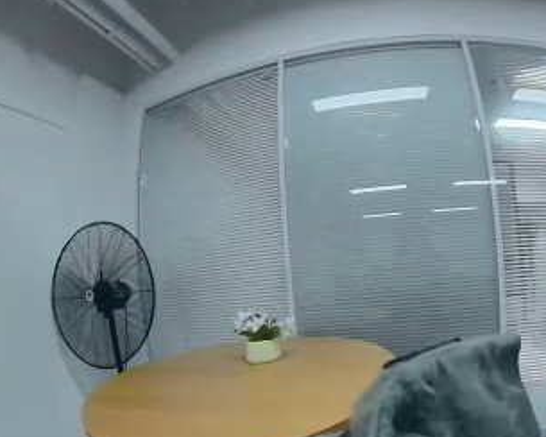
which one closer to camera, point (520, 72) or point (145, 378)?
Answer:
Point (145, 378)
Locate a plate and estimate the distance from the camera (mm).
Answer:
No plate in view
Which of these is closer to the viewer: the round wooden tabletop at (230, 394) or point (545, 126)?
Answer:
The round wooden tabletop at (230, 394)
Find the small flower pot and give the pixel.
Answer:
(262, 335)
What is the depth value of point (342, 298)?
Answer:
1277 mm
